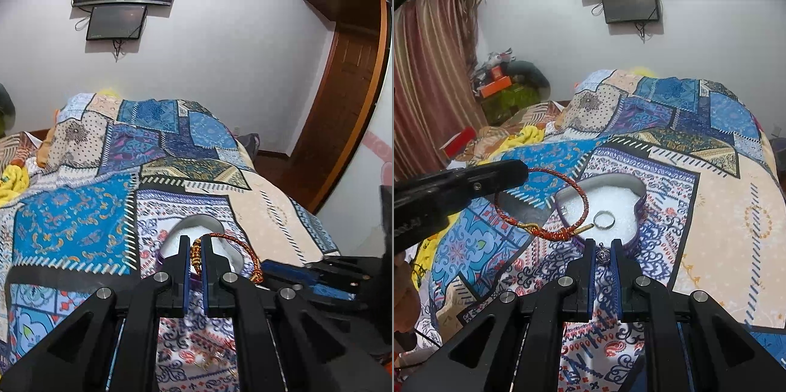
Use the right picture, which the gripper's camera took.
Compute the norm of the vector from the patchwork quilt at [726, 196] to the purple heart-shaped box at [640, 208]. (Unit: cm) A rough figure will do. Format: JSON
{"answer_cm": 14}
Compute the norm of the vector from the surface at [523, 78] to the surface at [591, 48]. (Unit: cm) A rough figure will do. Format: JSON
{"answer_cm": 66}
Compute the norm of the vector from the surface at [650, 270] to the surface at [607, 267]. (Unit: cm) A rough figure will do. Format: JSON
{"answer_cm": 4}
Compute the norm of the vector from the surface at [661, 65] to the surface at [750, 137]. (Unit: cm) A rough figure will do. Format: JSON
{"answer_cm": 102}
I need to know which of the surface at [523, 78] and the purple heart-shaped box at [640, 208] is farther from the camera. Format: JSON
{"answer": "surface at [523, 78]"}
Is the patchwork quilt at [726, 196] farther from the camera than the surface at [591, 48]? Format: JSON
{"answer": false}
